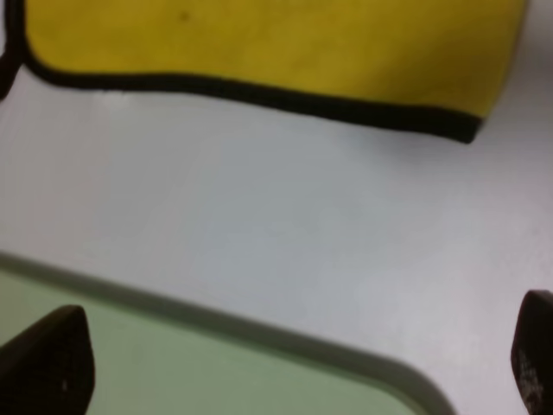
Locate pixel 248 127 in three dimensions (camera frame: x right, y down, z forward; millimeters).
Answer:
(-13, -37, 250)

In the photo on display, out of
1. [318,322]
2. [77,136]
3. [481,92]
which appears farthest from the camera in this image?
[77,136]

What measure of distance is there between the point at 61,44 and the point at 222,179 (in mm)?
132

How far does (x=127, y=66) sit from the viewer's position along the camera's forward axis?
282mm

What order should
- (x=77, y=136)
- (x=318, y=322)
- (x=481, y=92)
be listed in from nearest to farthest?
1. (x=481, y=92)
2. (x=318, y=322)
3. (x=77, y=136)

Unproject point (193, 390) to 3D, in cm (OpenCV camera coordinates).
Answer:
(-4.4, 10.1, 28.8)

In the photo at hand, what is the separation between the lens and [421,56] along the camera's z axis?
20.4cm

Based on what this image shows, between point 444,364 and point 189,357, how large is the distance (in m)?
0.136

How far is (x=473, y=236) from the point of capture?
20.5cm

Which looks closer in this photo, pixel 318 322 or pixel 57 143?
pixel 318 322

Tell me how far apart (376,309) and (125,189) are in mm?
154

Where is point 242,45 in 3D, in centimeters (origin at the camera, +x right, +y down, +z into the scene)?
(-1.5, -7.3, 24.2)

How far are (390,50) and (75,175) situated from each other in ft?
0.658

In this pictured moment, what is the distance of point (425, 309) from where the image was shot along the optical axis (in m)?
0.219

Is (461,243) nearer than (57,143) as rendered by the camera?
Yes

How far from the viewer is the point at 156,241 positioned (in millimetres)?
290

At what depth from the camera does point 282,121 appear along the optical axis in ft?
0.789

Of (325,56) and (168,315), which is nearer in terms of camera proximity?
(325,56)

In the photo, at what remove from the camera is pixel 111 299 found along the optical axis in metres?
0.314

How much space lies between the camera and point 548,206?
0.191m

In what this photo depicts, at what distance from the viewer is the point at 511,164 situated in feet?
0.640

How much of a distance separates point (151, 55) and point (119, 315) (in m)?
0.149
